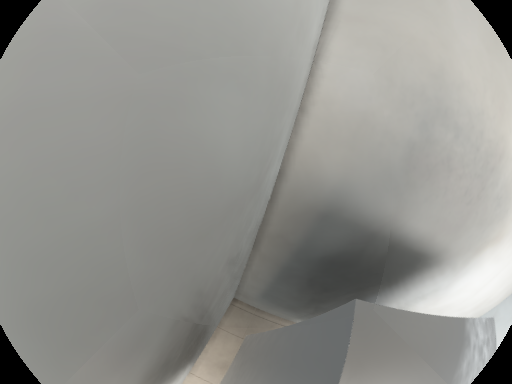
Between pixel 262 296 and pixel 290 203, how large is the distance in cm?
106.5

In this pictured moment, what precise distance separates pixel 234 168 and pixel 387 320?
1.097 feet

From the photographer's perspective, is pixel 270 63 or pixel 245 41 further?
pixel 270 63

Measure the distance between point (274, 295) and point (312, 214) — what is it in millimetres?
917

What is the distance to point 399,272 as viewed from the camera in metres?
0.595

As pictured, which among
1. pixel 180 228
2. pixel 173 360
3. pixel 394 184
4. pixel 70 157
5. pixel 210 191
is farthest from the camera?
pixel 394 184

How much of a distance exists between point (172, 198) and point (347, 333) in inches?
10.94

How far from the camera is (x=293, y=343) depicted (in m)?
0.294

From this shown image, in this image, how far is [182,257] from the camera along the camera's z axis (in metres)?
0.140

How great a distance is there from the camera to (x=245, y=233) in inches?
17.55

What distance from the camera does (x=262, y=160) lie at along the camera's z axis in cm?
28.5

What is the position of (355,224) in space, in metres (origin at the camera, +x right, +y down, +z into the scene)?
(0.372, 0.122, 0.569)

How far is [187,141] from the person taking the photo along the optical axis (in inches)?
3.52

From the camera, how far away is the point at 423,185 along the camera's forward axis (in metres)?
0.377

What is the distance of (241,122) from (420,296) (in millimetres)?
1407

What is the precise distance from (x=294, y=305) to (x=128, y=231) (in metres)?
1.486

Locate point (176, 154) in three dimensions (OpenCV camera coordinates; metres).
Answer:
(-0.043, -0.020, 0.085)

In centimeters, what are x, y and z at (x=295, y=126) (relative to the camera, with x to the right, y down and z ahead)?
(11.5, -19.1, 47.3)

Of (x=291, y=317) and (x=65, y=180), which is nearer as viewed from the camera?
(x=65, y=180)

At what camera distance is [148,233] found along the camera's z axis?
0.278ft

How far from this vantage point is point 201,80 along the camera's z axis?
0.244 ft

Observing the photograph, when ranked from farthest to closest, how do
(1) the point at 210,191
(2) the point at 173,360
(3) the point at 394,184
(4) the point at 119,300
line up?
(3) the point at 394,184, (2) the point at 173,360, (1) the point at 210,191, (4) the point at 119,300

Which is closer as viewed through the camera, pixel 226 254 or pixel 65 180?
pixel 65 180
